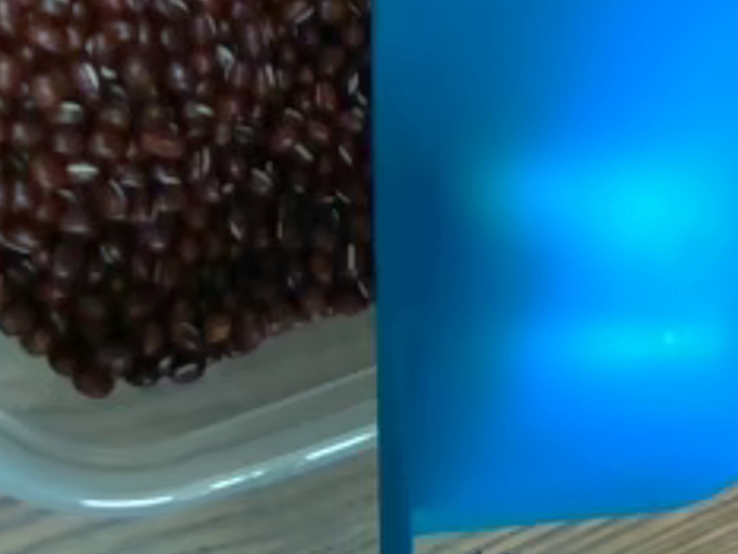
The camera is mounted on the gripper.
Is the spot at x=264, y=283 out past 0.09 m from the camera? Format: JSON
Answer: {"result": true}
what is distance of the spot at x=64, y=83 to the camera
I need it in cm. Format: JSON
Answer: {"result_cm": 18.3}
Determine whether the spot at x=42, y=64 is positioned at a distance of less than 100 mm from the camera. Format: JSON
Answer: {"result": false}
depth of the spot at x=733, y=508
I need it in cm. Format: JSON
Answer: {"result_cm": 28.1}
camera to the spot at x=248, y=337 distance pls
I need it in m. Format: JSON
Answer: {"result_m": 0.199}
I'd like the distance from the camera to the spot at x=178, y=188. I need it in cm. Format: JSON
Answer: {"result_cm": 19.3}
